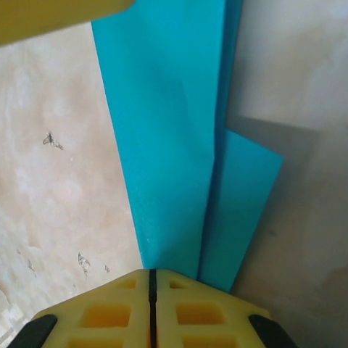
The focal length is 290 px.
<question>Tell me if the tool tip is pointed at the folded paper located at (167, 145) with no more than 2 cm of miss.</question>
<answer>no</answer>
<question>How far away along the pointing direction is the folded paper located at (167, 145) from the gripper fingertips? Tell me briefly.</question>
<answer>About 0.6 cm, forward only.</answer>
